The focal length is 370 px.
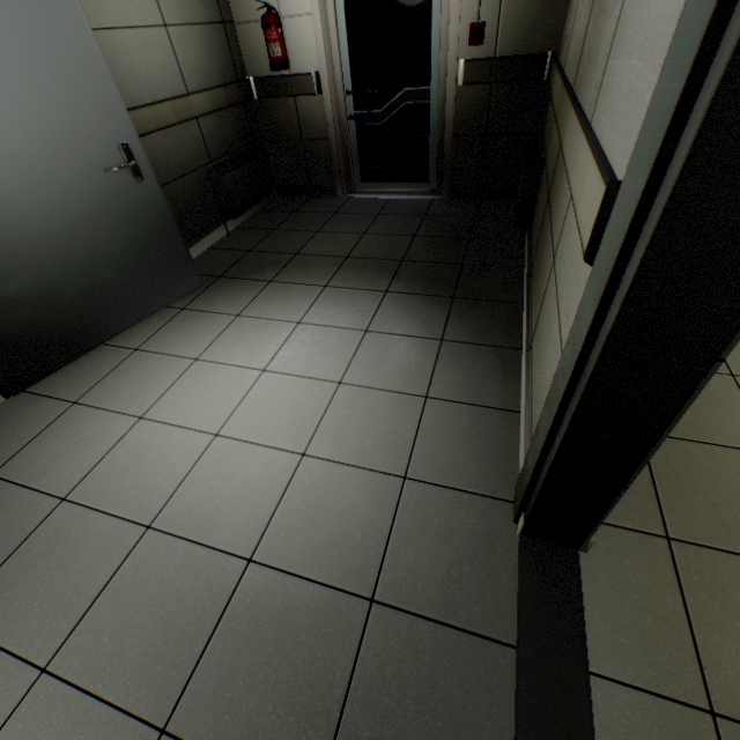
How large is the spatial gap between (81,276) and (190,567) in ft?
6.47

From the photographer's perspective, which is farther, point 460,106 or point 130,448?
point 460,106

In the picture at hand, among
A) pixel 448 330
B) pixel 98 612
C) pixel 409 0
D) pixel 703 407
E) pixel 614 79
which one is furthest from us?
pixel 409 0

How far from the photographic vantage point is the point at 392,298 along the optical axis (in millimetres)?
2729

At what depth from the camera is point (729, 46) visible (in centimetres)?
47

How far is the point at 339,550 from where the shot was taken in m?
1.44

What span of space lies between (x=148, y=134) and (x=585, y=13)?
2.98 m

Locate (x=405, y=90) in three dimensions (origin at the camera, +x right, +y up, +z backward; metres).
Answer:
(0.35, 2.80, -3.71)

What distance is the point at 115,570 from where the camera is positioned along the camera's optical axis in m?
1.46

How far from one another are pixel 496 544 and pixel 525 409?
0.63 meters

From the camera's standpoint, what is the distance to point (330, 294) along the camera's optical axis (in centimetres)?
285

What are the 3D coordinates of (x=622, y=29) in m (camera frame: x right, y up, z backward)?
(0.73, 0.99, -1.07)

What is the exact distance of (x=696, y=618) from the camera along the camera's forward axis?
3.92ft

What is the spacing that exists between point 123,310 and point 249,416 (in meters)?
1.42

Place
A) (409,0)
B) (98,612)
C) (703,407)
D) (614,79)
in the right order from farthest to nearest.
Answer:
(409,0) > (703,407) > (98,612) > (614,79)

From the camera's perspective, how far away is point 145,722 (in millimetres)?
1124

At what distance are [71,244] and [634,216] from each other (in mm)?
2815

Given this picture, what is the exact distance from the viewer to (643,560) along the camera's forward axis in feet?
4.36

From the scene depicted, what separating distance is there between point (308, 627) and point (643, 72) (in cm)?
181

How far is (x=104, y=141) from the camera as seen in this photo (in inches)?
87.4

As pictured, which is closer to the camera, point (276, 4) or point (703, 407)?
point (703, 407)

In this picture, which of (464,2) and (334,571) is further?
(464,2)

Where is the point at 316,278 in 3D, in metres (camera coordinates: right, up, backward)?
(-0.44, 0.76, -3.06)
